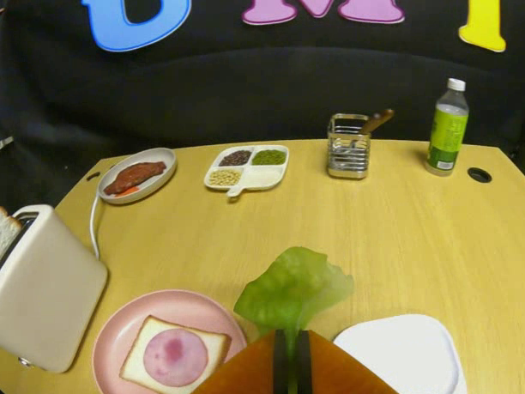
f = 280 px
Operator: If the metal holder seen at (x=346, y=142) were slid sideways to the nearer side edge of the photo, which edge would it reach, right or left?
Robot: Right
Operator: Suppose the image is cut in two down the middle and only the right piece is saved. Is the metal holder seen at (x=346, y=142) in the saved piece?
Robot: Yes
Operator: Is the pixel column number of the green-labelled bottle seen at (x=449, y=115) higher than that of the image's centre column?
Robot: Yes
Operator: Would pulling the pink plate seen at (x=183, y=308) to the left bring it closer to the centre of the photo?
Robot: No
